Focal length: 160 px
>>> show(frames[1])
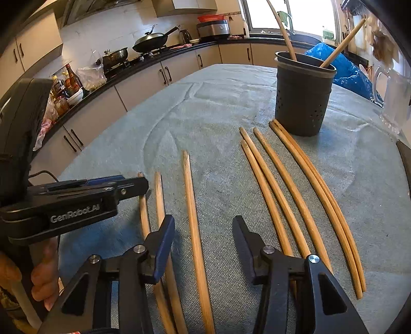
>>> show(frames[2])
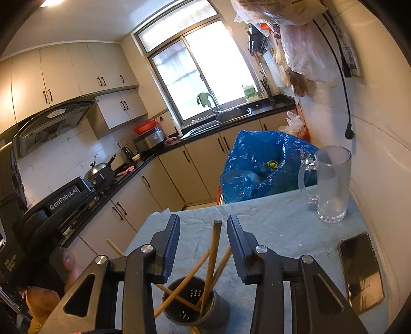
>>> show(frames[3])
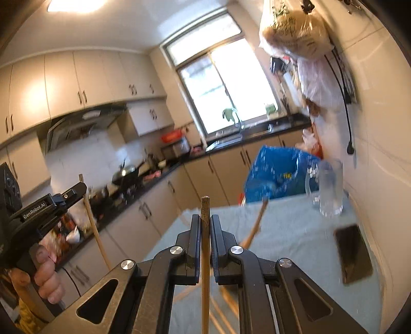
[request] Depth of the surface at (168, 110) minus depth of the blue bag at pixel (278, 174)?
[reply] 54.5 inches
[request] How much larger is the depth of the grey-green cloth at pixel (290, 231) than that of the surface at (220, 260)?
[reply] 11.8 inches
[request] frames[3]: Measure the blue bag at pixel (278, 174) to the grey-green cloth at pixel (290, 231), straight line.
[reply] 17.5 inches
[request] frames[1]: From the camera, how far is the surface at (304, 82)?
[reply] 4.5 inches
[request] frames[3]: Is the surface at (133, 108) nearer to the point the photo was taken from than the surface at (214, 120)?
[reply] yep
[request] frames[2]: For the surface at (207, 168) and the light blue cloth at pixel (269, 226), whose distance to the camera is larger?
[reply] the surface at (207, 168)
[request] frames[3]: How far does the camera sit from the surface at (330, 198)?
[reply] 12.8 inches
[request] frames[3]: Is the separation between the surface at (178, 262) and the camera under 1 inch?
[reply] nope
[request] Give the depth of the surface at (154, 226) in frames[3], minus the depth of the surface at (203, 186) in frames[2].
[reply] -15.3 inches
